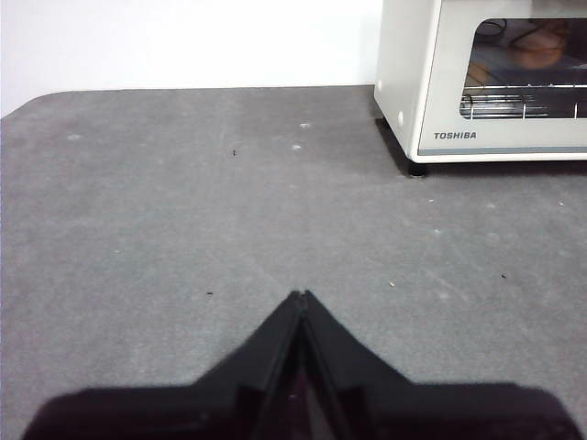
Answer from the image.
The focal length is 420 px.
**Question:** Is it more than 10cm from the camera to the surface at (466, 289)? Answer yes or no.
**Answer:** Yes

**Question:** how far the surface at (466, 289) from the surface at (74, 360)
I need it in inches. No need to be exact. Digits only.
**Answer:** 10

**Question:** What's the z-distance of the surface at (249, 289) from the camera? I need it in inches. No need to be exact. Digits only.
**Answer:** 12

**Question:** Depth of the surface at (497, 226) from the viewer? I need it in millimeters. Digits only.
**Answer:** 368

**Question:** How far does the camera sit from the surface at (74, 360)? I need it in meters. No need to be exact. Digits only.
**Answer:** 0.25

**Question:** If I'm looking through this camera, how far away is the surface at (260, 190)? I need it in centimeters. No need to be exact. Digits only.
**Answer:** 42

